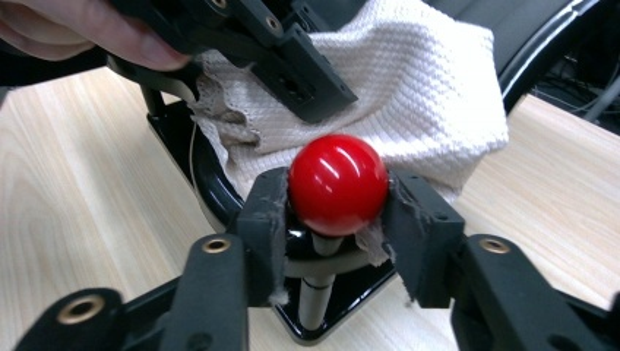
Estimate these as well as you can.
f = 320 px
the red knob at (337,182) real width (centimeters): 3
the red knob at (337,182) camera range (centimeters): 8
